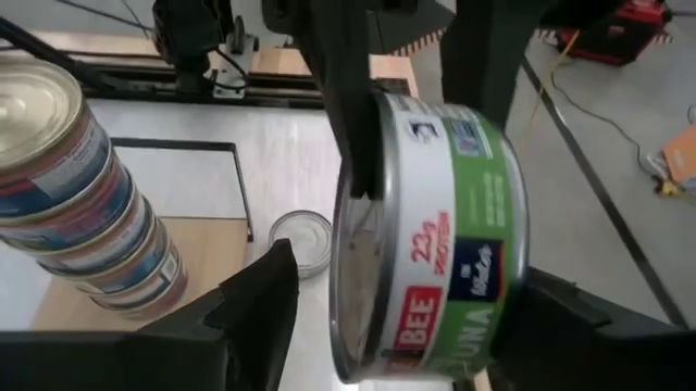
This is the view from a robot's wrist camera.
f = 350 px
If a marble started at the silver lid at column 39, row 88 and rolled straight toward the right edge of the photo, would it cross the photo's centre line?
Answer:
Yes
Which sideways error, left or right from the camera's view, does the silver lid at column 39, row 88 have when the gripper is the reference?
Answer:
Left
